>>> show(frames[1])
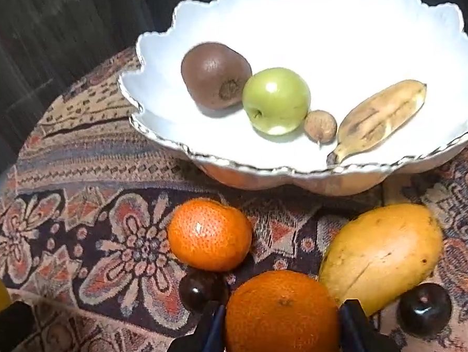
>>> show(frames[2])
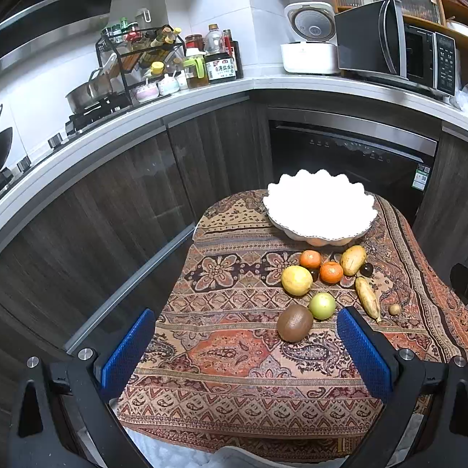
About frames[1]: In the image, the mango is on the right.
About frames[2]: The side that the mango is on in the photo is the right.
